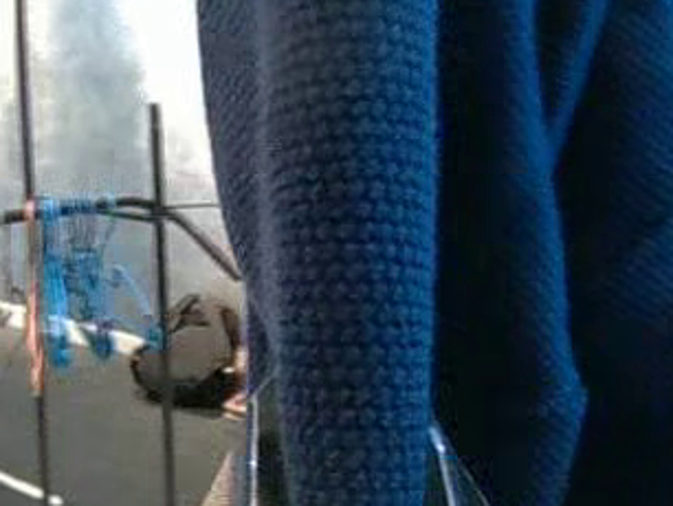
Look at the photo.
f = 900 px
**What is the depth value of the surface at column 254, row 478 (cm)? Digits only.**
7.0

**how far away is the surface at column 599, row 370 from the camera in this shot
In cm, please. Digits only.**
10.5

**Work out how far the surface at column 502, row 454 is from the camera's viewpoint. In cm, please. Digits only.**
9.1

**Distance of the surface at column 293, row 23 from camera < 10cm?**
yes

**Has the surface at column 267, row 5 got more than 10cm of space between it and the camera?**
no

